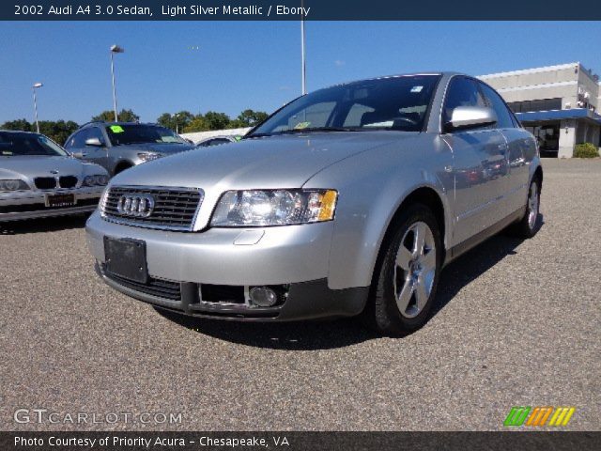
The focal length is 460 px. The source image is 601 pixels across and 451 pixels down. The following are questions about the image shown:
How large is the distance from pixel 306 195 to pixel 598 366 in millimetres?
1563

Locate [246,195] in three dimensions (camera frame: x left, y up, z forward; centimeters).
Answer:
(24, 13, 210)

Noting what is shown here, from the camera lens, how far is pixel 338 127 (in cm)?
319

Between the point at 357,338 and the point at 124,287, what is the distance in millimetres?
1262

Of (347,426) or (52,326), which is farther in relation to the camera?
(52,326)

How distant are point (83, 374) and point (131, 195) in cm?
91

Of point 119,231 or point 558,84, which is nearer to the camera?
point 119,231

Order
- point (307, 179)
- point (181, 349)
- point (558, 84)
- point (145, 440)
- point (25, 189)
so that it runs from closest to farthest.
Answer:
point (145, 440), point (307, 179), point (181, 349), point (25, 189), point (558, 84)

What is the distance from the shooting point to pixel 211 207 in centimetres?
213

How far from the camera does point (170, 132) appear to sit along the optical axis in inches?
340

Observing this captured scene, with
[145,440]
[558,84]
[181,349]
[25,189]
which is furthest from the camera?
[558,84]

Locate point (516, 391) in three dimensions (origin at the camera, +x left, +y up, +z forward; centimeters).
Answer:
(-92, -70, 197)

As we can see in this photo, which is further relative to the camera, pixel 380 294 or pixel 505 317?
pixel 505 317

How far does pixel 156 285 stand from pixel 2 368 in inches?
33.9

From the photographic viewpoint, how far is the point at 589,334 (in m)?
2.48

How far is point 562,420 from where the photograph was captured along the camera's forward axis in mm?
1782

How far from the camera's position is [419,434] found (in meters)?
1.73

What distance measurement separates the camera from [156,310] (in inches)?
118

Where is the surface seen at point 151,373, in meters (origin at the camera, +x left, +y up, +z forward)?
(0.71, -0.70, 2.21)

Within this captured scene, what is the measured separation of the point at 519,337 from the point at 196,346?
5.64 feet

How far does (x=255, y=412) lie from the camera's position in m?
1.89

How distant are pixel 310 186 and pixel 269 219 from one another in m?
0.23

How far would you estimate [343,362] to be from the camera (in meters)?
2.27
